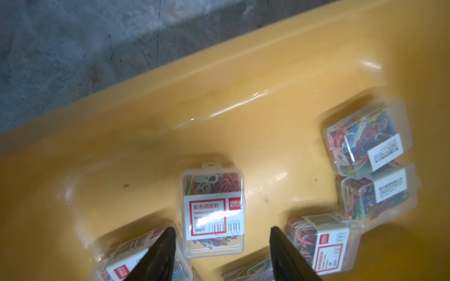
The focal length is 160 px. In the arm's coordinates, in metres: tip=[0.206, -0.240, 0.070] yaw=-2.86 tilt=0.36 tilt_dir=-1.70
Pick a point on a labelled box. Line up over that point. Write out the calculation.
Labelled box: at (213, 192)
Going straight down, the gripper lands at: (217, 208)
Offset right in the picture ≈ -0.003 m
Offset up in the picture ≈ 0.011 m
Picture right, in the arm's axes = (cos(yaw), sin(yaw)) = (cos(-2.86), sin(-2.86)) = (-0.961, -0.278)
Picture up, in the arm's axes = (-sin(yaw), cos(yaw)) = (0.278, -0.961)
Move = offset right * picture right + offset up * picture up = -0.003 * (-0.961, -0.278) + 0.011 * (0.278, -0.961) = (0.006, -0.010) m
Target = tip + move = (0.206, -0.240) + (0.006, -0.010) = (0.212, -0.250) m
Length of the move = sqrt(0.006^2 + (-0.010)^2) = 0.012 m
Lined up to begin with (within 0.02 m)? 0.012 < 0.02, so yes
